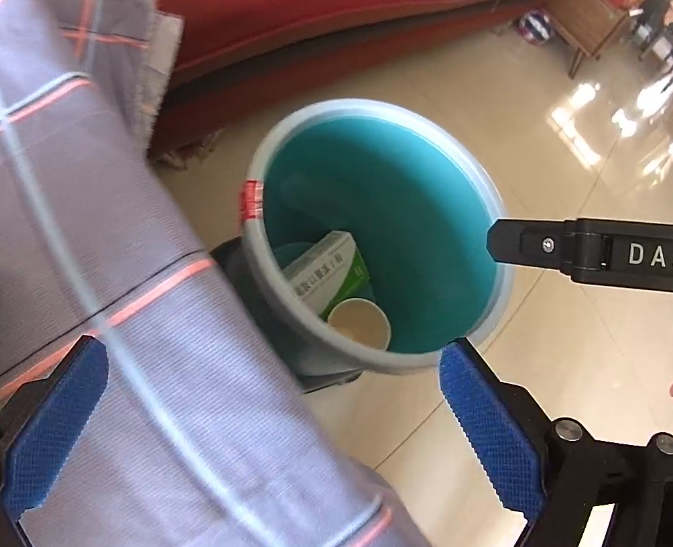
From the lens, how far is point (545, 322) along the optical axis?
0.921 m

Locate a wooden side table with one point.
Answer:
(592, 15)

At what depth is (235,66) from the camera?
0.513 metres

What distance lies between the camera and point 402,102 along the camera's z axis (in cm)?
101.4

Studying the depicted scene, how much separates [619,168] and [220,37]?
1603mm

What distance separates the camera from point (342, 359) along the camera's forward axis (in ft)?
0.894

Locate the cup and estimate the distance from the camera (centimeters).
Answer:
(360, 323), 47.0 centimeters

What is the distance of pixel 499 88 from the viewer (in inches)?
47.78

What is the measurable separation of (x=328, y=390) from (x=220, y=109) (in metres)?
0.508

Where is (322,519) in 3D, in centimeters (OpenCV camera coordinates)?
(-0.2, 12.0, 17.6)

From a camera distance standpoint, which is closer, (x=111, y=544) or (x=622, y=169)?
(x=111, y=544)

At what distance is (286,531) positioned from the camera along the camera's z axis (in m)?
0.168

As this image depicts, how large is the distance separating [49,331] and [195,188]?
0.626m

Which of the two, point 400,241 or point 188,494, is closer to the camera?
point 188,494

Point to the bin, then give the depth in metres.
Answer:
(484, 196), 0.366 metres

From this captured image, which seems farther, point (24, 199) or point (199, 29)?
point (199, 29)

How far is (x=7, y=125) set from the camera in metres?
0.182

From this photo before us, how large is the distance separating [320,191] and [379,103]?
131 millimetres

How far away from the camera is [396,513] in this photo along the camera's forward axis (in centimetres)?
19.4

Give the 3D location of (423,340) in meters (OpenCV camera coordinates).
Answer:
(0.088, 0.067, 0.400)
